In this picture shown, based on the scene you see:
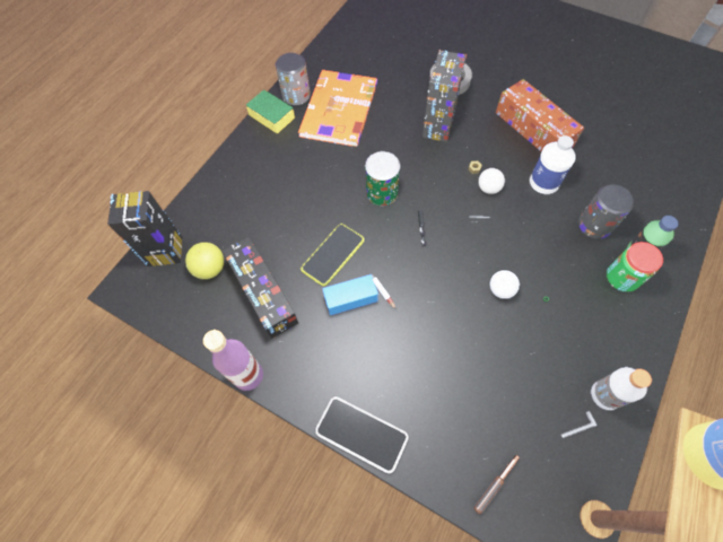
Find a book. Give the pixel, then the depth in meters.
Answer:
(338,108), 1.244 meters

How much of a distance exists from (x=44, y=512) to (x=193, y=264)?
42.36 inches

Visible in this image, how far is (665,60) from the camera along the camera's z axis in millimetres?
1310

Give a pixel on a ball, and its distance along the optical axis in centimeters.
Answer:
(491, 181), 109.0 centimeters

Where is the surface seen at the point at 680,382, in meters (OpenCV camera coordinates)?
(1.052, 0.367, 1.593)

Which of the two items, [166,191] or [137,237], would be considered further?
[166,191]

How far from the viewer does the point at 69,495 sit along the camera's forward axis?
1.490m

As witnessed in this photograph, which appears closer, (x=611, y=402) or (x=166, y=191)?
(x=611, y=402)

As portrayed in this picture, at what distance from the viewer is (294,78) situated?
3.902ft

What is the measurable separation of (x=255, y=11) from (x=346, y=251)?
6.374 ft

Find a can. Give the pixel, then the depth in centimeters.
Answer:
[606, 211], 98.8 centimeters

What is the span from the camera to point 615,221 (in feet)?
3.303

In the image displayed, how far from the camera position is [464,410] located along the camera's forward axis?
0.922 metres

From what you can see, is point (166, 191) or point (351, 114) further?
point (166, 191)

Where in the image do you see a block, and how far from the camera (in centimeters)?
(350,295), 98.8 centimeters

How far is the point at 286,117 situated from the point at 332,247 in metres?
0.389

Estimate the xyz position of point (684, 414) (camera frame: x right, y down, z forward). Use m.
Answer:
(0.408, 0.182, 0.612)

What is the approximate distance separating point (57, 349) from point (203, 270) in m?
1.049

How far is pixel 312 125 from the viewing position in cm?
122.2

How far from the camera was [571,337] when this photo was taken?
980 mm

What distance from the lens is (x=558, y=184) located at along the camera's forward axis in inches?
43.65
